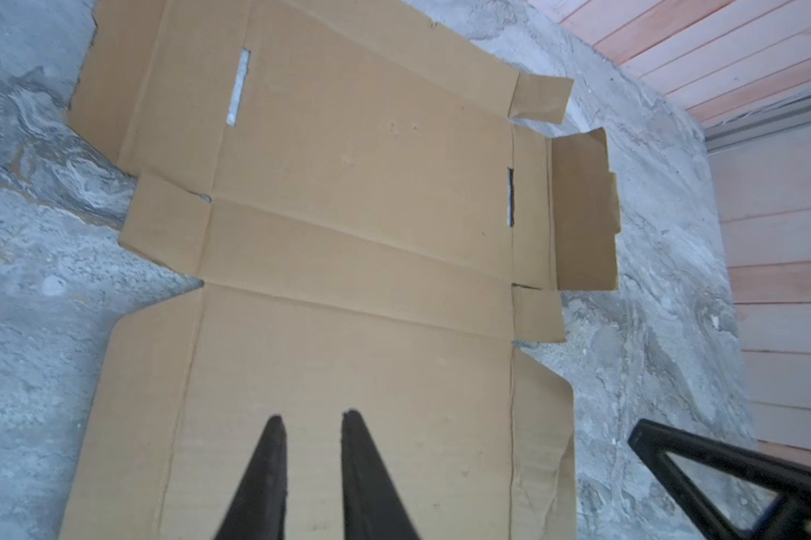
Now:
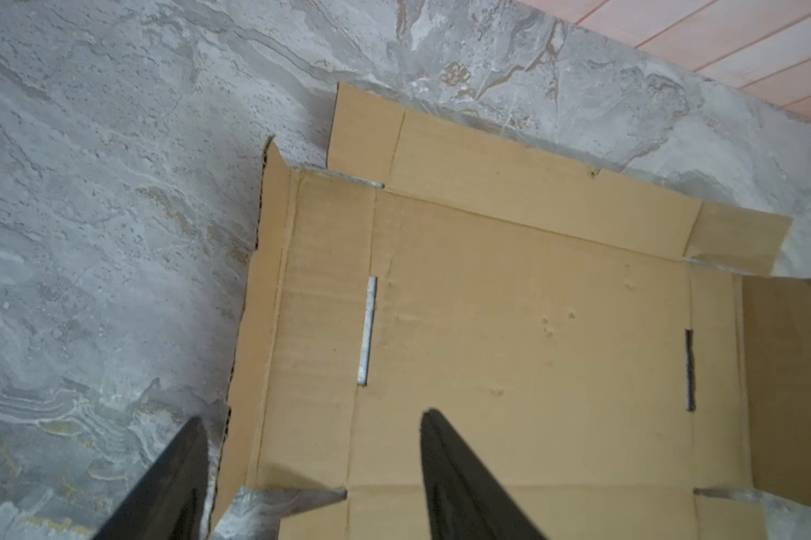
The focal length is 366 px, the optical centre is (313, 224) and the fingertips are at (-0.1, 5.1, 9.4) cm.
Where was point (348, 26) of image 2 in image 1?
out of view
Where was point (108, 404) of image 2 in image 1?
out of view
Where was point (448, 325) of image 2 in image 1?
[310, 105]
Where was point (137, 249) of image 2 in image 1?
out of view
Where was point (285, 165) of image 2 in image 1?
out of view
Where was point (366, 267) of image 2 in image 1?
[241, 41]
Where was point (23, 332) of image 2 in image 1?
out of view
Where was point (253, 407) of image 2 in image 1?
[128, 108]
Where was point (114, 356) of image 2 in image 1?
[1, 38]
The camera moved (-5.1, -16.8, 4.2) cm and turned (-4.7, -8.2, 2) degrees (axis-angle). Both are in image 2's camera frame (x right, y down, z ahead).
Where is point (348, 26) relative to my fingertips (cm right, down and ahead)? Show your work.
Match in image 1: out of view, so can't triangulate
Estimated depth ~ 23.3 cm
Right of the camera ~ 2.2 cm
Down from the camera ~ -11.9 cm
Offset = (right, down, depth) - fingertips = (2.2, -11.9, 23.3) - (-0.1, 5.1, 9.4) = (2.3, -17.0, 13.9) cm
Between the fingers? no
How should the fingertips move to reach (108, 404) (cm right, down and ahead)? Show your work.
Match in image 1: out of view, so can't triangulate
Estimated depth ~ 17.1 cm
Right of the camera ~ -9.6 cm
Down from the camera ~ 7.8 cm
Offset = (right, down, depth) - fingertips = (-9.6, 7.8, 17.1) - (-0.1, 5.1, 9.4) = (-9.5, 2.7, 7.7) cm
Between the fingers? no
